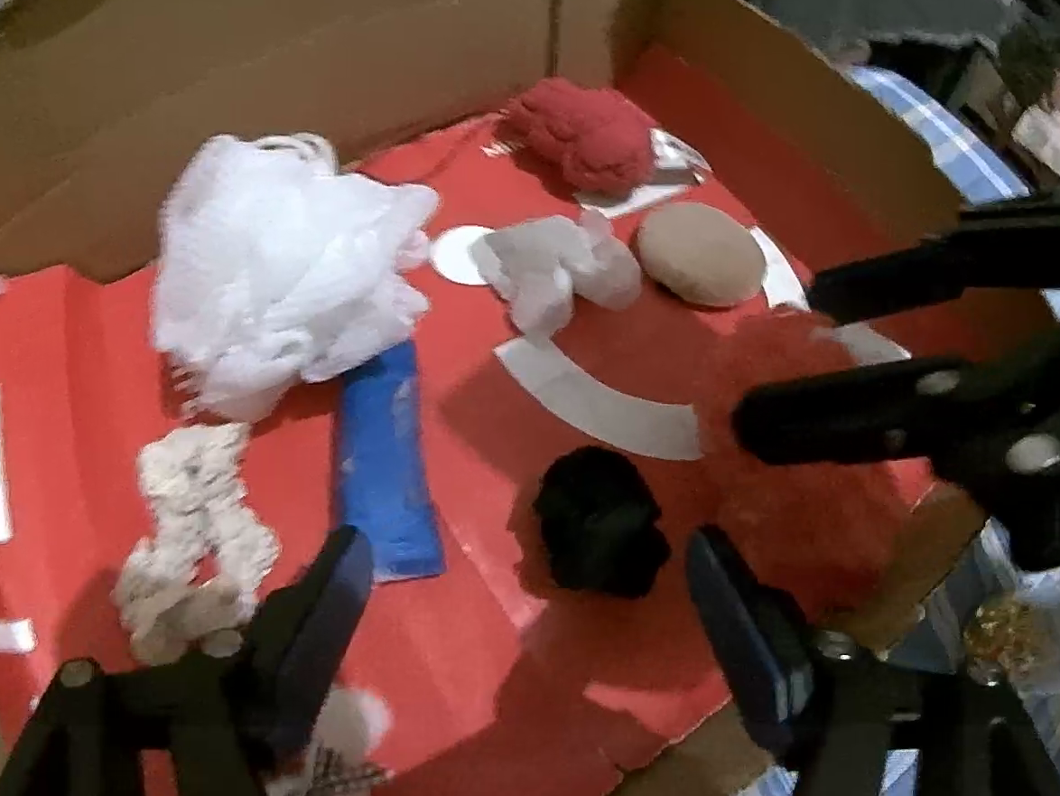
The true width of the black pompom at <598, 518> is 0.032 m.
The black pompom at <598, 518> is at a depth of 0.136 m.
